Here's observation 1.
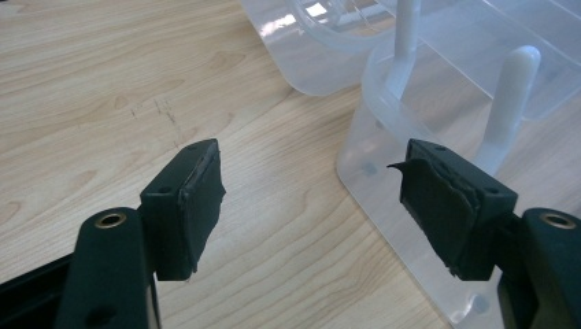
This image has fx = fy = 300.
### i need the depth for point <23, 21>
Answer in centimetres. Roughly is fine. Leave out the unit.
30

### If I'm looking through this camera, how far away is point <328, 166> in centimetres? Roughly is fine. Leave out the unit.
25

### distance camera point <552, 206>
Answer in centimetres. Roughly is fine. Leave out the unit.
25

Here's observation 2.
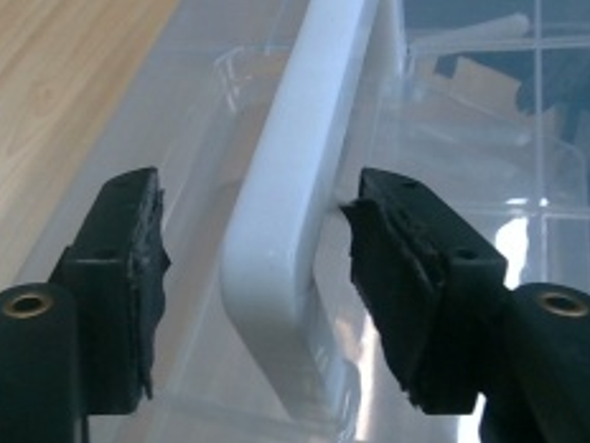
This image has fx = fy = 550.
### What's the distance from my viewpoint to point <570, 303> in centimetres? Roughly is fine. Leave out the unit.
8

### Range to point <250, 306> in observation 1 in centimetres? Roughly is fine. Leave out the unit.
19

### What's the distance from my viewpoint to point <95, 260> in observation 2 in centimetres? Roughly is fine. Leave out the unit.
8

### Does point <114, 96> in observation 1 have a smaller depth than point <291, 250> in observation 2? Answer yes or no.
No

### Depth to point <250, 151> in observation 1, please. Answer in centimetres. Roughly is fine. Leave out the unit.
25

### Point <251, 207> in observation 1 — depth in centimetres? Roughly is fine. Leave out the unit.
22

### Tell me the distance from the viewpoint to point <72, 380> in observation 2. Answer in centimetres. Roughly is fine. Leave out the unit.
6

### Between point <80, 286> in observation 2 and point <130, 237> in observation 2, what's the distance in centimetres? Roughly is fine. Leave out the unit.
1

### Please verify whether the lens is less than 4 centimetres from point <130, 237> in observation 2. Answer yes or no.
No

